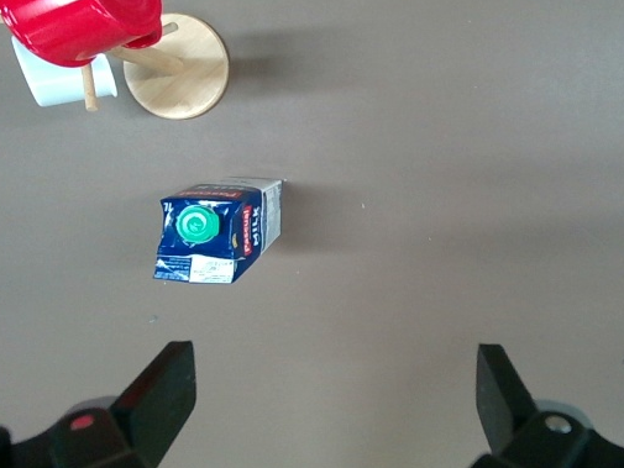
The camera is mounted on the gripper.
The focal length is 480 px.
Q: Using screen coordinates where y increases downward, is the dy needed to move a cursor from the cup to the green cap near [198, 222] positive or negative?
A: Positive.
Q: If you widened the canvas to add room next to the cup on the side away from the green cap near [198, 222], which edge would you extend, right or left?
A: Left.
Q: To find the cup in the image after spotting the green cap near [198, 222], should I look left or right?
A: Left.
